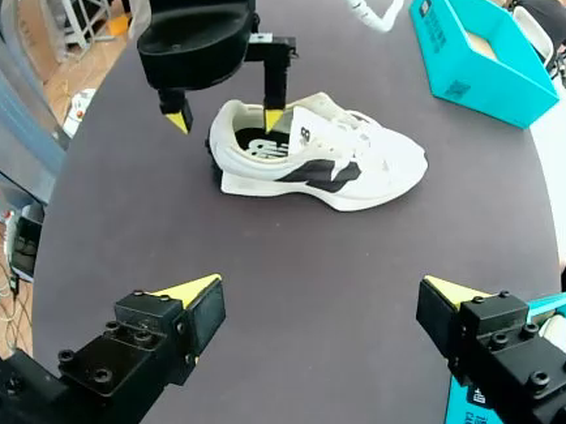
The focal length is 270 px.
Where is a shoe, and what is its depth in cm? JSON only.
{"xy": [327, 153], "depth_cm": 29.3}
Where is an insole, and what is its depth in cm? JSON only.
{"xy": [258, 144], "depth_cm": 33.4}
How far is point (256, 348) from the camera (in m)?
0.276
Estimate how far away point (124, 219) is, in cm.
29.6
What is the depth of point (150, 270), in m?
0.282
